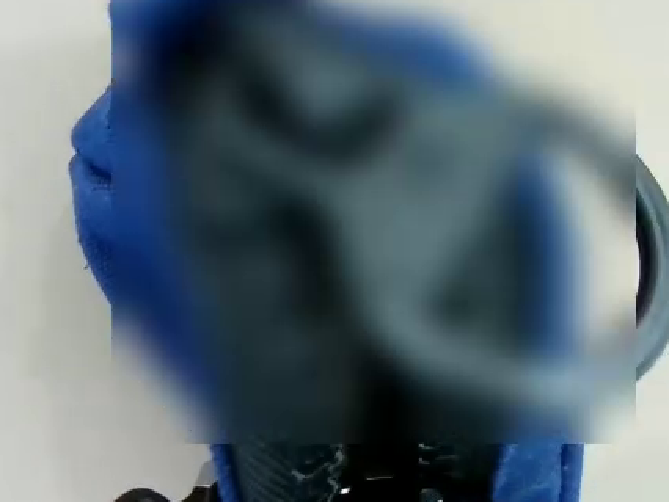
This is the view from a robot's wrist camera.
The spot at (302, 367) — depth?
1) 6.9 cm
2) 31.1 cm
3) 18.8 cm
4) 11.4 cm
1
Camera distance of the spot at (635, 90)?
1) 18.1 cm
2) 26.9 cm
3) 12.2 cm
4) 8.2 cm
1
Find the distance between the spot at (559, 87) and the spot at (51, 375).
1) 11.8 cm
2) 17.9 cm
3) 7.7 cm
2
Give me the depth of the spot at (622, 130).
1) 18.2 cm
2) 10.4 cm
1
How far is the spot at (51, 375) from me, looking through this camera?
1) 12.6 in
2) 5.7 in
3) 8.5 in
2
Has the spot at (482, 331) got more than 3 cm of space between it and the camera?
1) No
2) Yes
2
